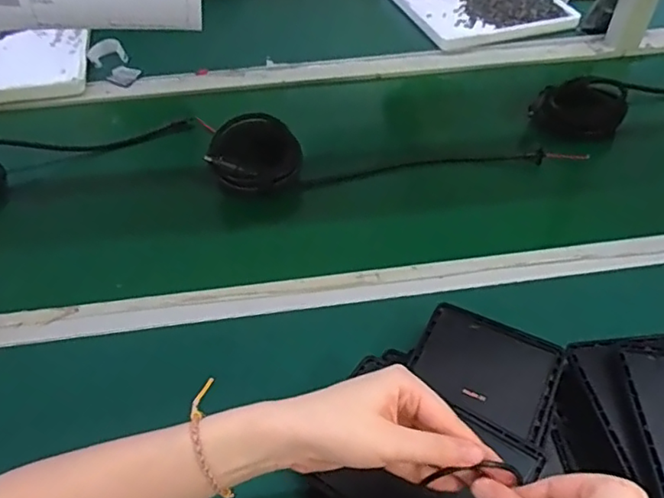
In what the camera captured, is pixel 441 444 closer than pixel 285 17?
Yes

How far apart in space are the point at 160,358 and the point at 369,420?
0.976ft

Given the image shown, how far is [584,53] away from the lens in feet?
3.346

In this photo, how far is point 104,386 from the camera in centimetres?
55.5

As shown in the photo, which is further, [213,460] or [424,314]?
[424,314]

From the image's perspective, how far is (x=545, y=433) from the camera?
18.51 inches

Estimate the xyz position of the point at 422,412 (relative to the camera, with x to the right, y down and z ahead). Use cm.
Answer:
(5.6, 10.1, 36.1)

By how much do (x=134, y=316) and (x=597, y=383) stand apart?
43.8 cm

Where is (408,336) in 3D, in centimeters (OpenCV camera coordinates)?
(7.2, 8.3, 55.3)

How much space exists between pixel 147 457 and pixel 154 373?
0.241 meters

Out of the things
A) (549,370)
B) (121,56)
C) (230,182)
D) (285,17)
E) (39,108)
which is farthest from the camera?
(285,17)

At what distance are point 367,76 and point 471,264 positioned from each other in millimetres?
437

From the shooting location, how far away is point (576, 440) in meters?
0.466

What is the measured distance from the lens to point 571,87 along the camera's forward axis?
2.833 feet

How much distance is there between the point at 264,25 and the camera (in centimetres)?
127.9

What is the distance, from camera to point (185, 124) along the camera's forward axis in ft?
2.690

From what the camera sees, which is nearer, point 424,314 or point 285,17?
point 424,314

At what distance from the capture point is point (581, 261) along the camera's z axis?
655mm

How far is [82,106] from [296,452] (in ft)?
2.504

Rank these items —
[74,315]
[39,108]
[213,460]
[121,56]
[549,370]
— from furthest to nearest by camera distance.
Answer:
[121,56] → [39,108] → [74,315] → [549,370] → [213,460]

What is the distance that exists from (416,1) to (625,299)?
2.360 ft

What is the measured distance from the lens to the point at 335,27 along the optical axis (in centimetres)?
127.0

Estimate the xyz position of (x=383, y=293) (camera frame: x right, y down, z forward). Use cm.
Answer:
(5.4, 4.7, 61.0)
